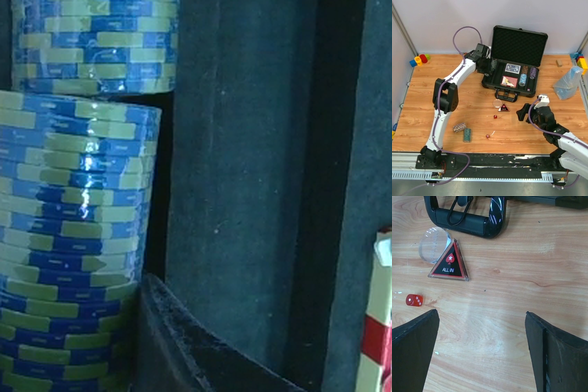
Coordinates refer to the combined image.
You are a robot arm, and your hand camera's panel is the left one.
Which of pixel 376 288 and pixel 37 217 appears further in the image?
pixel 376 288

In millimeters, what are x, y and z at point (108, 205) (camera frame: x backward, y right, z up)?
(-112, -17, -2)

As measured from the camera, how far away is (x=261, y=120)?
187 millimetres

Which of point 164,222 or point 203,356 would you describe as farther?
point 164,222

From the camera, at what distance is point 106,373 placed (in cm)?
11.8

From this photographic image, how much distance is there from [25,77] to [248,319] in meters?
0.11

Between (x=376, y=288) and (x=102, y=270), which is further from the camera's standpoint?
(x=376, y=288)

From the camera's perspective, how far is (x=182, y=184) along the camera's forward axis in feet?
0.52

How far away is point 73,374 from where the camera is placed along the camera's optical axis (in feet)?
0.37

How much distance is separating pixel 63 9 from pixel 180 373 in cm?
8.0

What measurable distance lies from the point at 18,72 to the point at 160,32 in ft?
0.11

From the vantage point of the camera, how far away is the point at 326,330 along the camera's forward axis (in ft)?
0.62

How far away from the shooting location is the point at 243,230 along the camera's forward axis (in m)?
0.19

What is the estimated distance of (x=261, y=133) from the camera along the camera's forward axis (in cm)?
18.8

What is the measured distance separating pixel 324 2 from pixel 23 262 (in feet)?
0.39

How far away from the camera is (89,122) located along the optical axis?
0.356 feet

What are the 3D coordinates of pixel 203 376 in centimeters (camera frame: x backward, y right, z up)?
(-8.6, 0.1, -2.5)
